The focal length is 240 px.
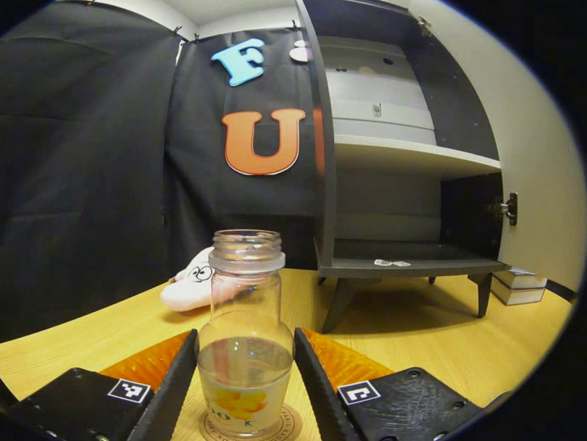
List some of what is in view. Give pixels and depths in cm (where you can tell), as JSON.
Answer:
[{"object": "grey cabinet", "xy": [401, 163], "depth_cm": 38.9}, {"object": "clear glass bottle", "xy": [245, 337]}]

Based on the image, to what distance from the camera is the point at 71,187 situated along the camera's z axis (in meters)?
0.443

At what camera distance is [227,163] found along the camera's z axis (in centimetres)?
74.3

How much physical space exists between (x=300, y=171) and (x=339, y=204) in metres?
0.235

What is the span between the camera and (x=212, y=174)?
75.0cm

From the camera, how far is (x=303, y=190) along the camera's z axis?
0.717 meters

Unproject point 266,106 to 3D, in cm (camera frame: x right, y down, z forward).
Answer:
(-8.1, -47.1, 74.8)

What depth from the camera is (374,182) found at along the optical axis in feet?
1.755

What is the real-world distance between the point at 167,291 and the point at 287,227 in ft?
1.479

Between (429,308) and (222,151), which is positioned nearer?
(429,308)

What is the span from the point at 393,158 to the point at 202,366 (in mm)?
400

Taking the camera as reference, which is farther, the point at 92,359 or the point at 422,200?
the point at 422,200

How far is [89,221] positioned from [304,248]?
0.696 metres

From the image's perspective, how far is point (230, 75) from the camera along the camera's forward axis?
2.547 feet

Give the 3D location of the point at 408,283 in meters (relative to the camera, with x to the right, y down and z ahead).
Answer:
(0.326, 0.189, 0.567)

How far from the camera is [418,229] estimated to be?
534 millimetres

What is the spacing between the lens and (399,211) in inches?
21.11

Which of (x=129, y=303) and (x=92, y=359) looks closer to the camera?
(x=92, y=359)
